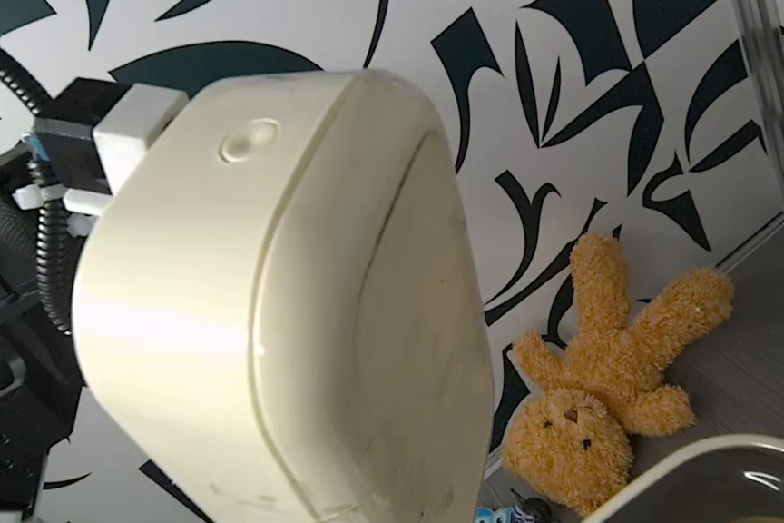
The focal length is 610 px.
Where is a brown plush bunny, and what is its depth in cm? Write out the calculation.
Location: (604, 397)
Edges: (515, 347), (690, 406)
Size in the image = √((690 − 515)² + (406 − 347)²) = 185 px
Actual size ≈ 21.2 cm
Distance = focal length × actual size ÷ size in the image = 610 × 21.2 ÷ 185 = 69.9 cm
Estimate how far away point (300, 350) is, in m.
0.141
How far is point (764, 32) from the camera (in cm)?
75.0
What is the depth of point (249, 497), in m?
0.170
